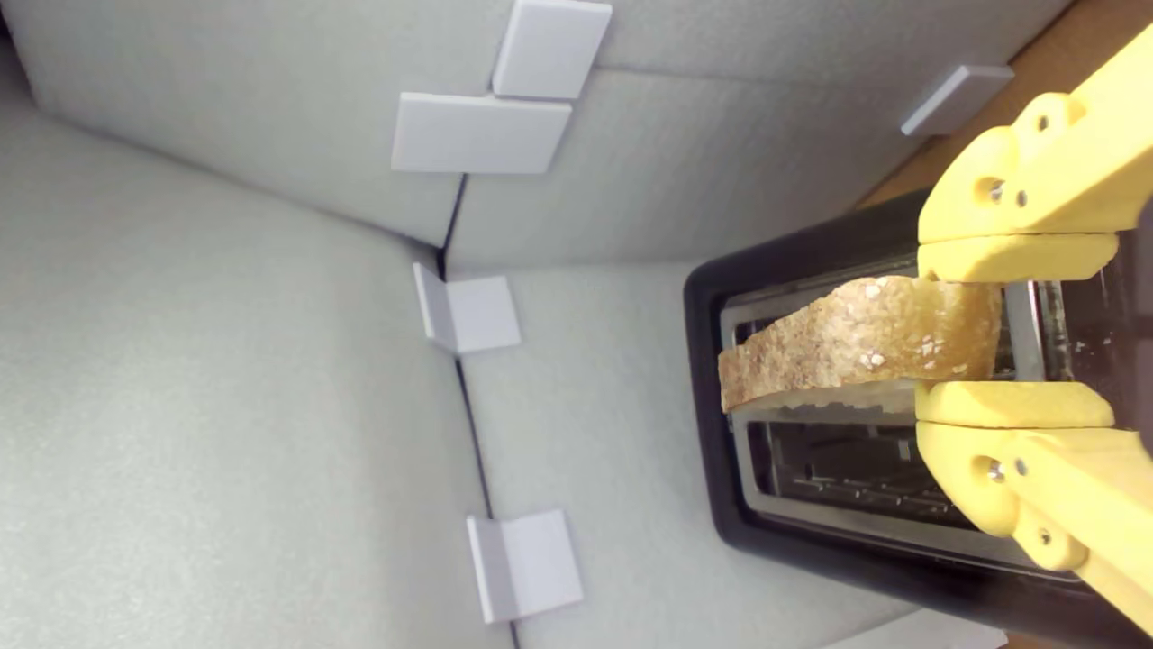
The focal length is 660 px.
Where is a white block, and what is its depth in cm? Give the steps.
Pixel: (554, 34)
Edge pixels: (502, 43), (594, 54)
Span in pixels = sqrt((594 - 502)**2 + (54 - 43)**2) = 93 px
Physical span ~ 6.6 cm
Depth = focal length * physical span / span in pixels = 660 * 6.6 / 93 = 46.8 cm
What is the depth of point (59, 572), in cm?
28.2
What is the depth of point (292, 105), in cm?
44.8
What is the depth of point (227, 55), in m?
0.406
